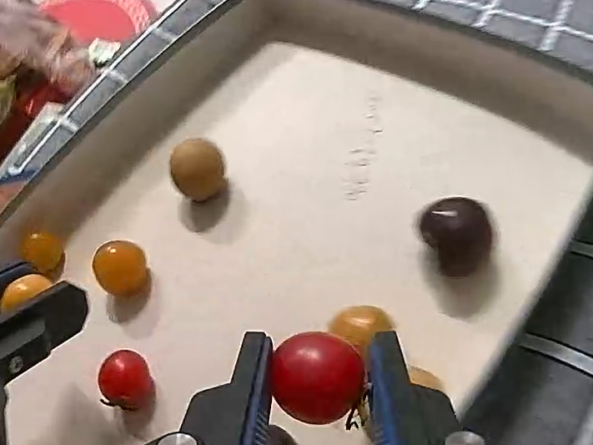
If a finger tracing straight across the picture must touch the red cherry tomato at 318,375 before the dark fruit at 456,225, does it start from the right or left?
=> Left
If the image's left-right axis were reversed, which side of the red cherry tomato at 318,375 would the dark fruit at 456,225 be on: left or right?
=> Left
